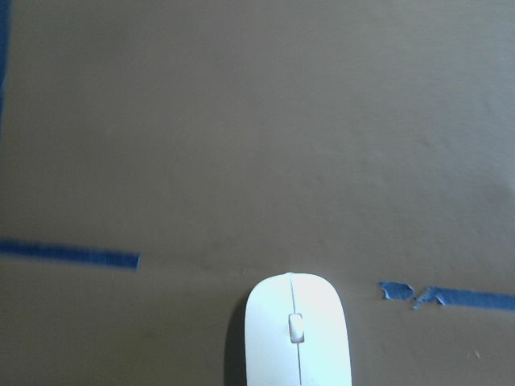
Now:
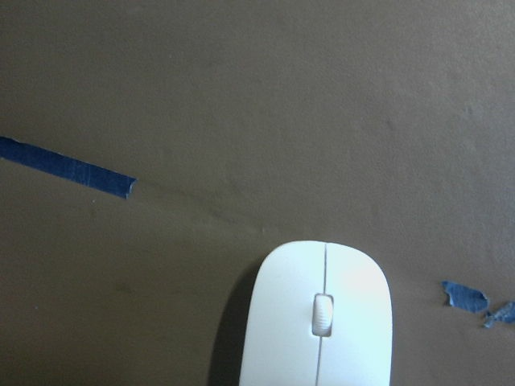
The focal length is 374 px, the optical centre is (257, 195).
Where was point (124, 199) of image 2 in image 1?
[135, 270]
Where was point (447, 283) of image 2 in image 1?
[382, 283]
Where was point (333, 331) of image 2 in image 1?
[305, 338]
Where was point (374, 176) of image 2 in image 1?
[316, 217]
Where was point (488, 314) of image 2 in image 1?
[414, 298]
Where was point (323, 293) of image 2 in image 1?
[294, 313]
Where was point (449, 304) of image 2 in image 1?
[386, 297]
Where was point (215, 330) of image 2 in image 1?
[222, 352]
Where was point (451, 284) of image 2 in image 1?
[385, 283]
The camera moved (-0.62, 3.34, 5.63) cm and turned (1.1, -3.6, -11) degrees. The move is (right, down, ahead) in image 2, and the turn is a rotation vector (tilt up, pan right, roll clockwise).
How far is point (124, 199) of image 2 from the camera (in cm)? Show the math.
Match in image 1: (135, 270)
Lens distortion: small
With the camera's turn undone = (135, 270) rotated by (-1.1, 3.6, 11) degrees = (148, 254)
Shift in y = 254 - 199 = 55 px
Pixels from centre = 254 - 195 = 59 px
Depth = (focal length × move down - pixels from centre × move ahead) / shift = (374 × 3.34 - 59 × 5.63) / 55 = (1249.16 - 332.17) / 55 = 916.99 / 55 = 16.7 cm
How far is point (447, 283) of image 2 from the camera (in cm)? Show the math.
Match in image 1: (382, 283)
Lens distortion: small
With the camera's turn undone = (382, 283) rotated by (-1.1, 3.6, 11) degrees = (389, 318)
Shift in x = 389 - 447 = -58 px
Pixels from centre = 389 - 257 = 132 px
Depth = (focal length × move right - pixels from centre × move ahead) / shift = (374 × (-0.62) - 132 × 5.63) / (-58) = (-231.88 - 743.16) / (-58) = -975.04 / (-58) = 16.8 cm
